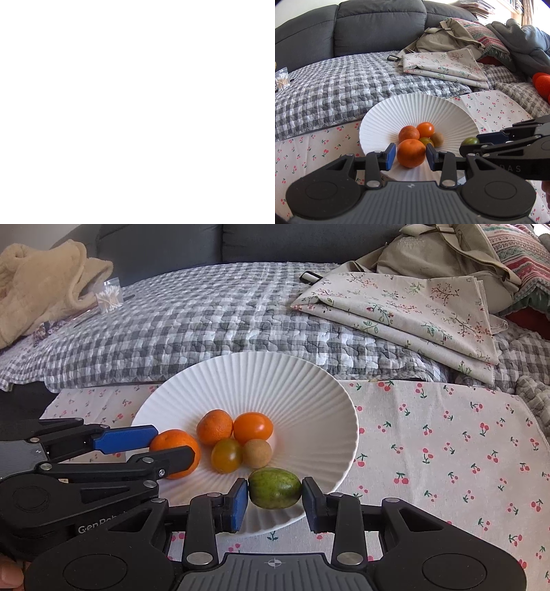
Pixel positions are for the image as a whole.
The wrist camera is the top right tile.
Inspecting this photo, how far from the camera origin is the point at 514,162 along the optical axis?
0.228 feet

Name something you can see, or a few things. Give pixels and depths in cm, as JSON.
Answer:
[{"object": "checked quilt", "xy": [344, 82], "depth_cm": 30.2}, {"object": "white ribbed bowl", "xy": [447, 113], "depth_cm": 27.2}, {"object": "orange", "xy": [410, 152], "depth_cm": 14.9}, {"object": "beige bag", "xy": [450, 37], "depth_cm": 56.1}]

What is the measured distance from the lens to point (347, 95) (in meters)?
0.28

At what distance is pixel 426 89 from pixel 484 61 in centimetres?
44.8

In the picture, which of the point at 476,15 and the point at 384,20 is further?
the point at 476,15

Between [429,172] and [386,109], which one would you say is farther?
[386,109]

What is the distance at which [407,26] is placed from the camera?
63.3cm

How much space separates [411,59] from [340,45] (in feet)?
1.60

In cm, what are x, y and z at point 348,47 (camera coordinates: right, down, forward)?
(-35.5, -38.9, 59.6)

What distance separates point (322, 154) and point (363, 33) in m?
0.68

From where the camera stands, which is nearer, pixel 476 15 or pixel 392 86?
pixel 392 86

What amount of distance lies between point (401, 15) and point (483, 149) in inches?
32.41

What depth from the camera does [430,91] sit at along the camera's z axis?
335 millimetres

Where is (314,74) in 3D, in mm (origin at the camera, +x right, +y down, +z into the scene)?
(-381, -163, 380)

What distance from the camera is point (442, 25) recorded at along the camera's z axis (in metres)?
0.58

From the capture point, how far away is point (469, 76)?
38.6cm

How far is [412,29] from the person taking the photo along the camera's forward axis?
0.65m

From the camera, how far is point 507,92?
36.7 centimetres
